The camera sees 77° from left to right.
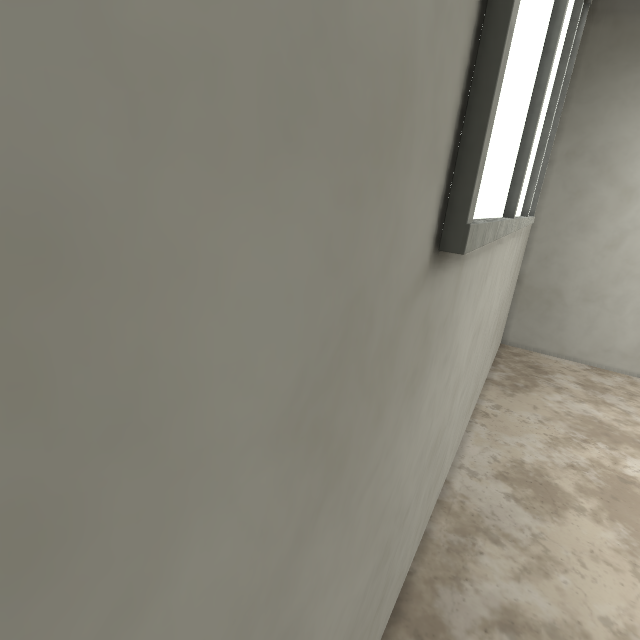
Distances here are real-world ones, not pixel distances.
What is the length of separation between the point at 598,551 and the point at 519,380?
150.8cm

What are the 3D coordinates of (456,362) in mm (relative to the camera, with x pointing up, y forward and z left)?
(-114, 1071, -365)

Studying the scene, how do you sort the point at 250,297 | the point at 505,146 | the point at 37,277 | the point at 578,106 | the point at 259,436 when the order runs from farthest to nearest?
the point at 578,106, the point at 505,146, the point at 259,436, the point at 250,297, the point at 37,277

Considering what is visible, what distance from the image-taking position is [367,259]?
34.2 centimetres

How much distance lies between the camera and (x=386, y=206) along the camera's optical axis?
35.0 cm

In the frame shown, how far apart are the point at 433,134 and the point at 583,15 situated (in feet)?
8.132

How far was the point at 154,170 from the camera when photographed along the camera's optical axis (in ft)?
0.471

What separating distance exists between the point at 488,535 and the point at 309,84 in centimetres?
168.3

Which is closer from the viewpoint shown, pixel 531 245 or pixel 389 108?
pixel 389 108

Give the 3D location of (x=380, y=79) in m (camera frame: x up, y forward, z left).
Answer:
(0.169, 0.281, -0.043)

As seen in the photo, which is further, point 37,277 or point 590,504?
point 590,504

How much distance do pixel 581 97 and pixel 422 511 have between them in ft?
10.570

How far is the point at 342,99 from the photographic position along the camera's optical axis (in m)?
0.244

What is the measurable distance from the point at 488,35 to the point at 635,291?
11.104 feet

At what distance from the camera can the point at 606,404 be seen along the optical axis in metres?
2.629

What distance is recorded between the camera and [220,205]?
0.176 metres

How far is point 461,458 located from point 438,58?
6.114 feet

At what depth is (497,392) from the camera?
8.622 feet

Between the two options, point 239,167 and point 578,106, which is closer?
point 239,167

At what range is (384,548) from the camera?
0.781m

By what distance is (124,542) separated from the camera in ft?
0.574

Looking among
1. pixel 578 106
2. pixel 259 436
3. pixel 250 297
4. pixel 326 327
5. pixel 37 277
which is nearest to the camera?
pixel 37 277

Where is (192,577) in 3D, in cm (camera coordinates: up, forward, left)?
(-14.6, 22.7, 7.2)
